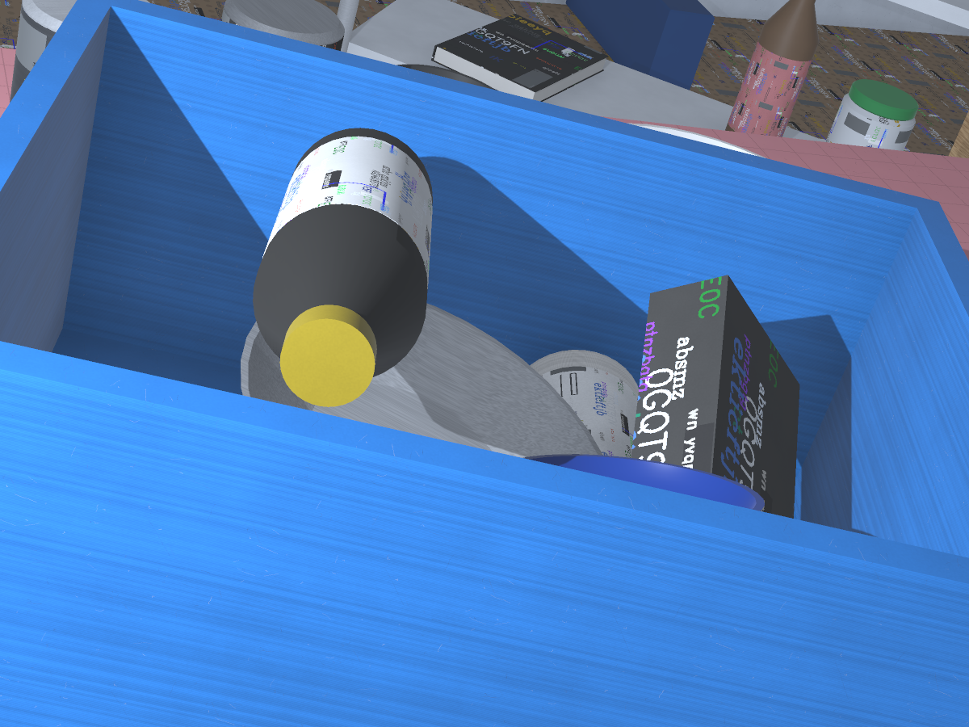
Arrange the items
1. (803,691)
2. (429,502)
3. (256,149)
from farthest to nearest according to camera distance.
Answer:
1. (256,149)
2. (803,691)
3. (429,502)

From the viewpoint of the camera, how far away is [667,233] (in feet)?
2.526

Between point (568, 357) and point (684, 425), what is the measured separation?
0.129m

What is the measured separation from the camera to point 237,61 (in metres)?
0.728

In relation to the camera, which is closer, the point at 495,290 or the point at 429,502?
the point at 429,502

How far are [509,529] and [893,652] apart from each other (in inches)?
5.18

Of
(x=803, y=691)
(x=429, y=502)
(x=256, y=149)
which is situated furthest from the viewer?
(x=256, y=149)

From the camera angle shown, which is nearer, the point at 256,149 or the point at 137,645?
the point at 137,645

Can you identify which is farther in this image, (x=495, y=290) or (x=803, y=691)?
(x=495, y=290)

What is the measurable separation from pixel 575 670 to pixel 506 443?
17.6cm

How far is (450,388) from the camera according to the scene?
700 millimetres

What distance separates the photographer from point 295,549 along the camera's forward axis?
1.667 ft

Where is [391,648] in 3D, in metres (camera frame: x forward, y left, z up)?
(0.529, 0.030, -0.091)

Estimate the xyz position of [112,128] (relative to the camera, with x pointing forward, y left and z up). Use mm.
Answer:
(746, 167, 105)

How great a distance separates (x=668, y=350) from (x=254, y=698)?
9.46 inches

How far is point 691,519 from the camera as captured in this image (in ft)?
1.647

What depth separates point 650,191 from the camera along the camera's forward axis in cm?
75.9

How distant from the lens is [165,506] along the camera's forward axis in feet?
1.640

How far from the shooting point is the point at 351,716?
544 mm

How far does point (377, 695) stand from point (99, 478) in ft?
0.385

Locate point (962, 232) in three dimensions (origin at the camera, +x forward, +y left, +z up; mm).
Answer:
(1210, -348, 96)

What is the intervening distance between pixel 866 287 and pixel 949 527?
6.61 inches

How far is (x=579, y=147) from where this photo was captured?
29.44 inches
